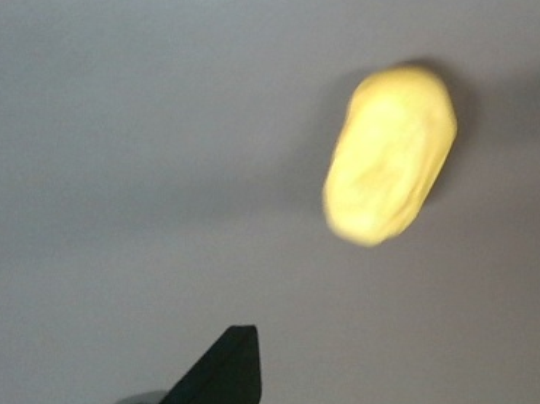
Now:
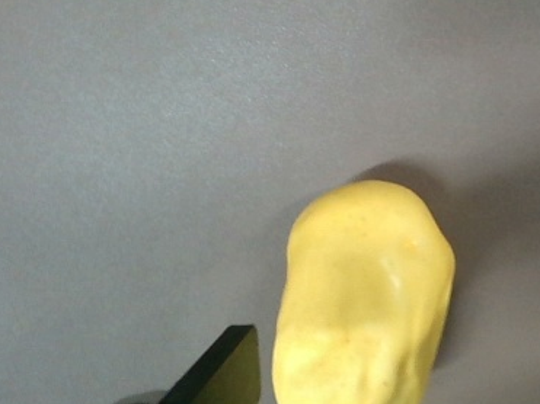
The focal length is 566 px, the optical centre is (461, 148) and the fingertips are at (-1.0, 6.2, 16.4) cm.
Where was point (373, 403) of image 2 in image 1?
[390, 209]
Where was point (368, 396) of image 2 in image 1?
[388, 204]
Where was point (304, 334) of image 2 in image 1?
[354, 160]
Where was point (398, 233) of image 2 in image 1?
[431, 109]
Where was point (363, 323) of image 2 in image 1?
[394, 159]
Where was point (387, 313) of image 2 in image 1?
[412, 155]
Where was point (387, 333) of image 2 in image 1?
[409, 168]
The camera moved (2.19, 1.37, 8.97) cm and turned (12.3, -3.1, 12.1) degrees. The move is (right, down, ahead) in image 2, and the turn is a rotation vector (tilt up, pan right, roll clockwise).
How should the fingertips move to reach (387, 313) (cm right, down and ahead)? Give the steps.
In image 1: (412, 155)
Lens distortion: small
Without the rotation = (412, 155) rotated by (-12.3, 3.1, -12.1) degrees = (457, 285)
Parallax in x = 457 − 387 = 70 px
Pixels from centre = 457 − 461 = -4 px
Depth = (focal length × move right − pixels from centre × move ahead) ÷ parallax = (566 × 2.19 − (-4) × 8.97) ÷ 70 = (1239.54 − (-35.88)) ÷ 70 = 1275.42 ÷ 70 = 18.2 cm
Right of the camera = (x − centre x) × depth ÷ focal length = (387 − 461) × 18.2 ÷ 566 = -2.4 cm
Down from the camera = (y − centre y) × depth ÷ focal length = (313 − 148) × 18.2 ÷ 566 = 5.3 cm
Offset = (right, down, depth) − fingertips = (-2.4, 5.3, 18.2) − (-1.0, 6.2, 16.4) = (-1.4, -0.9, 1.8) cm
Between the fingers? no
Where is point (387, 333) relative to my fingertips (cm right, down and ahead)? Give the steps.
In image 1: (409, 168)
Lens distortion: small
Without the rotation = (409, 168) rotated by (-12.3, 3.1, -12.1) degrees = (457, 299)
Parallax in x = 457 − 387 = 70 px
Pixels from centre = 457 − 461 = -4 px
Depth = (focal length × move right − pixels from centre × move ahead) ÷ parallax = (566 × 2.19 − (-4) × 8.97) ÷ 70 = (1239.54 − (-35.88)) ÷ 70 = 1275.42 ÷ 70 = 18.2 cm
Right of the camera = (x − centre x) × depth ÷ focal length = (387 − 461) × 18.2 ÷ 566 = -2.4 cm
Down from the camera = (y − centre y) × depth ÷ focal length = (333 − 148) × 18.2 ÷ 566 = 5.9 cm
Offset = (right, down, depth) − fingertips = (-2.4, 5.9, 18.2) − (-1.0, 6.2, 16.4) = (-1.4, -0.3, 1.8) cm
Between the fingers? no
